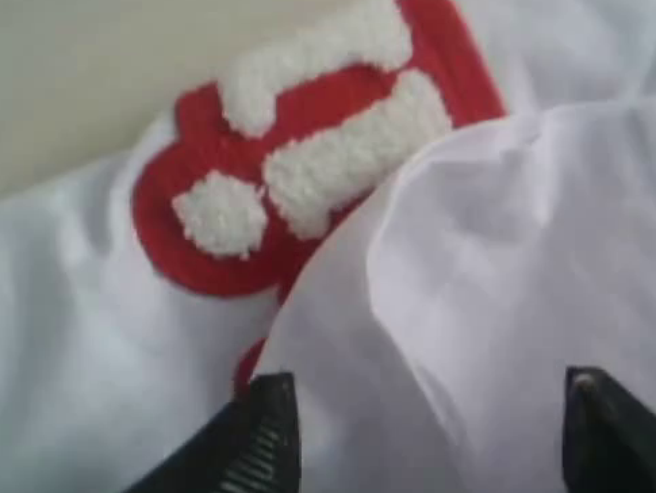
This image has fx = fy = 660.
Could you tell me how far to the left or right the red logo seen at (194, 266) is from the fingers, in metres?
Left: 0.058 metres
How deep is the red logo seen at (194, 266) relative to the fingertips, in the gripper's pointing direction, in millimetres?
Approximately 53 millimetres
